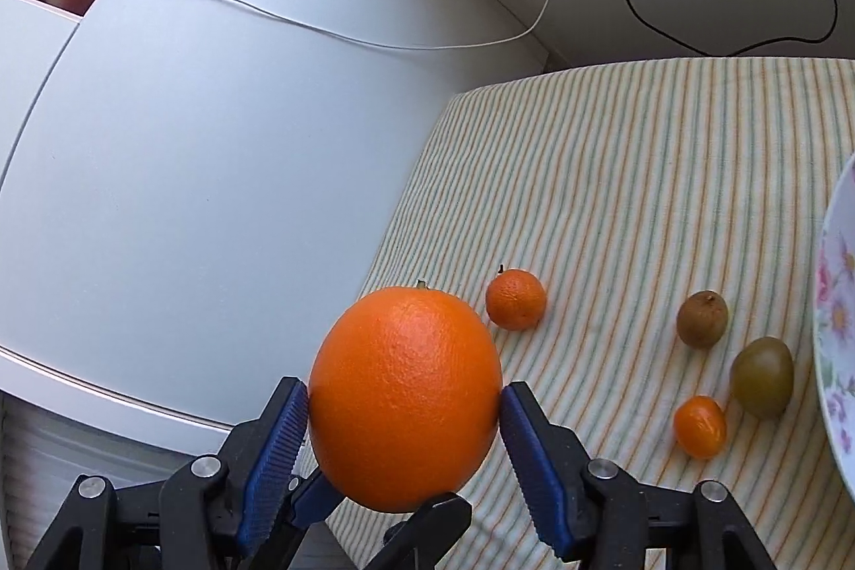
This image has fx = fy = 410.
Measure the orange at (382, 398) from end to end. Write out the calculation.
Physical size ≈ 5.5 cm
Edges: (309, 402), (500, 394)
Apparent size = √((500 - 309)² + (402 - 394)²) = 191 px
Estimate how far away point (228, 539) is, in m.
0.060
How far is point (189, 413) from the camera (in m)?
0.357
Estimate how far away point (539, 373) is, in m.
0.225
